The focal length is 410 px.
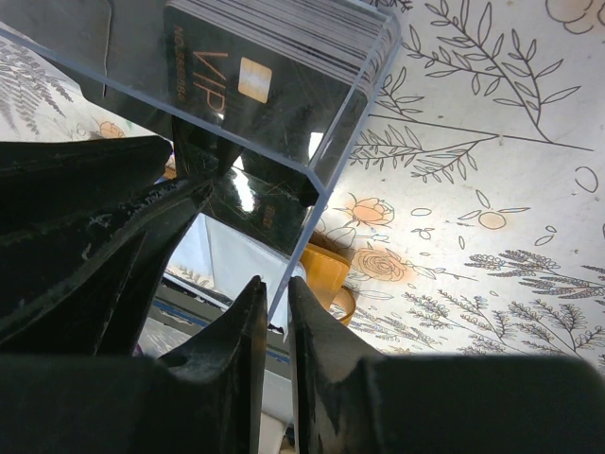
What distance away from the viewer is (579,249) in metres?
0.148

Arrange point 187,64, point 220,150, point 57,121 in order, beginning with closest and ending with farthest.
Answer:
point 187,64
point 220,150
point 57,121

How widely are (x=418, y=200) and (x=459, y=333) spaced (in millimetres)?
102

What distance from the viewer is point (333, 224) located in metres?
0.195

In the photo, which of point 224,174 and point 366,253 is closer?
point 224,174

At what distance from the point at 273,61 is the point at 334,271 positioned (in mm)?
136

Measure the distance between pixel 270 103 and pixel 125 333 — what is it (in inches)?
3.17

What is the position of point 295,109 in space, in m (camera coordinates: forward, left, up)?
(0.099, 0.002, 0.029)

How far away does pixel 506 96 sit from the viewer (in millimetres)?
116

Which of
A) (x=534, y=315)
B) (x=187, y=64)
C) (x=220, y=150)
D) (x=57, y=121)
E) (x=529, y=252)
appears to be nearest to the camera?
(x=187, y=64)

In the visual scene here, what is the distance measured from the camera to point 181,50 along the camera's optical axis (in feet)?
0.331

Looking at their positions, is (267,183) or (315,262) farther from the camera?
(315,262)

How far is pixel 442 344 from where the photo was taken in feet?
0.799

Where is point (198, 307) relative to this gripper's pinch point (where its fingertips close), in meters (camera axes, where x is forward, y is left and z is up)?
(0.237, 0.091, -0.057)

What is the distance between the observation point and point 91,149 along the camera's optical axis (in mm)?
115

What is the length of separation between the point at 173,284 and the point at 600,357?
29.7 cm

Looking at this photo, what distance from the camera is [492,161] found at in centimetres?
13.4

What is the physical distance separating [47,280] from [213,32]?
0.065 metres

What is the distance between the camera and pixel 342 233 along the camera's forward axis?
0.647 ft

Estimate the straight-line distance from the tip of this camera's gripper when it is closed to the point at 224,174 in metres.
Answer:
0.043

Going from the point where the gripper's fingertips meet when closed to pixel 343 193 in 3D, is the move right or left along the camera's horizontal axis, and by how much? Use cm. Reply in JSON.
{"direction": "right", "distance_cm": 2.6}

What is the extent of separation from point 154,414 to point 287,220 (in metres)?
0.116

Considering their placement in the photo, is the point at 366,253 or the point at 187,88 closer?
the point at 187,88

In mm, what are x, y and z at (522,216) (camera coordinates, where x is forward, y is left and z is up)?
(147, -77, 4)

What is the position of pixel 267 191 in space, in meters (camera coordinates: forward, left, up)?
(0.144, 0.012, 0.012)

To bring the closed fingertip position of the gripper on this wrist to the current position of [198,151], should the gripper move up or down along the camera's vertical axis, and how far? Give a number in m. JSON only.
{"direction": "up", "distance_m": 0.045}

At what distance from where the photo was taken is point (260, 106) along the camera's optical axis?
103 millimetres
